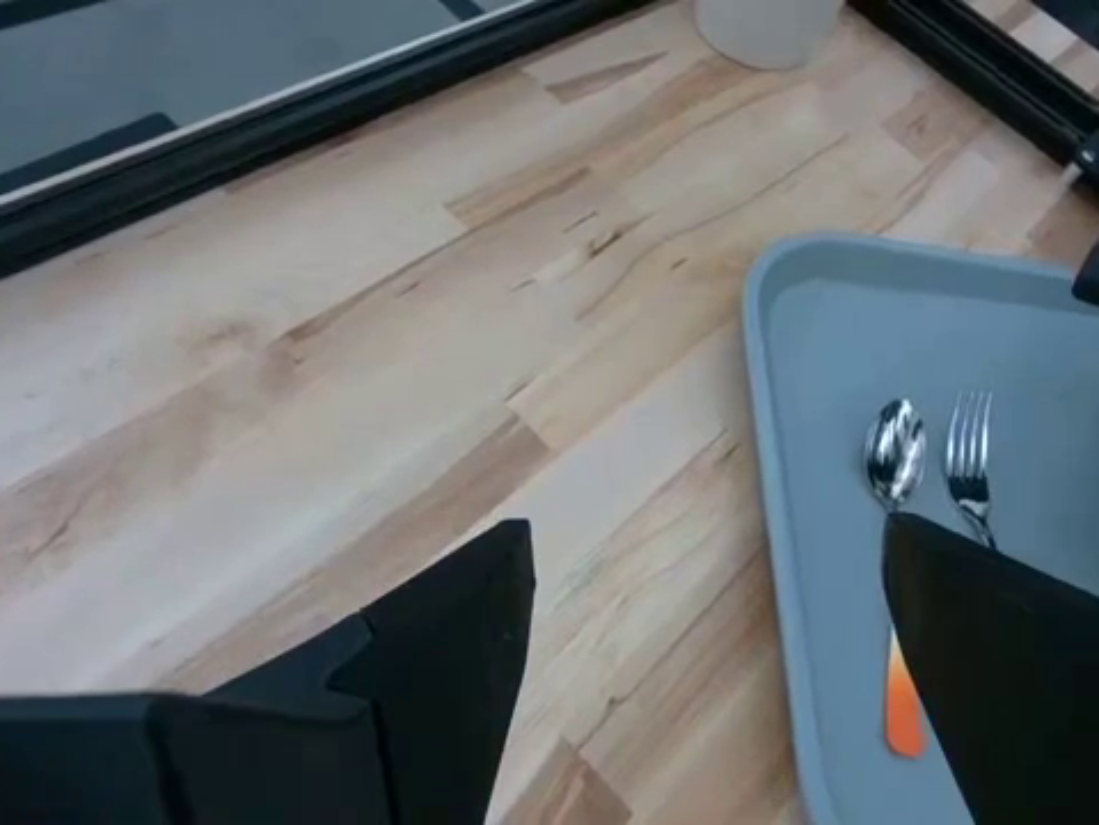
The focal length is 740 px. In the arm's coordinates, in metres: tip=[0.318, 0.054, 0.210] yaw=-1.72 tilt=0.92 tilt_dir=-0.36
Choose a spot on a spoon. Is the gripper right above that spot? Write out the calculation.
Spoon: pixel (894, 448)
Where the gripper would land: (518, 746)
Gap right in the image ≈ 0.182 m
Gap up in the image ≈ 0.147 m
Image right, in the arm's axes = (cos(yaw), sin(yaw)) = (cos(-1.72), sin(-1.72)) = (-0.149, -0.989)
Image up, in the arm's axes = (-sin(yaw), cos(yaw)) = (0.989, -0.149)
Move = gap right × image right + gap up × image up = 0.182 × (-0.149, -0.989) + 0.147 × (0.989, -0.149) = (0.118, -0.202) m
Target = tip + move = (0.318, 0.054) + (0.118, -0.202) = (0.436, -0.148) m
Distance to move = √(0.118² + (-0.202)²) = 0.234 m
Lined up (within 0.02 m)? 0.234 ≥ 0.02, so no
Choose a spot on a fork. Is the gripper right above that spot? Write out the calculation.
Fork: pixel (971, 441)
Where the gripper would land: (518, 746)
Gap right in the image ≈ 0.243 m
Gap up in the image ≈ 0.166 m
Image right, in the arm's axes = (cos(yaw), sin(yaw)) = (cos(-1.72), sin(-1.72)) = (-0.149, -0.989)
Image up, in the arm's axes = (-sin(yaw), cos(yaw)) = (0.989, -0.149)
Move = gap right × image right + gap up × image up = 0.243 × (-0.149, -0.989) + 0.166 × (0.989, -0.149) = (0.128, -0.265) m
Target = tip + move = (0.318, 0.054) + (0.128, -0.265) = (0.446, -0.211) m
Distance to move = √(0.128² + (-0.265)²) = 0.294 m
Lined up (within 0.02 m)? 0.294 ≥ 0.02, so no
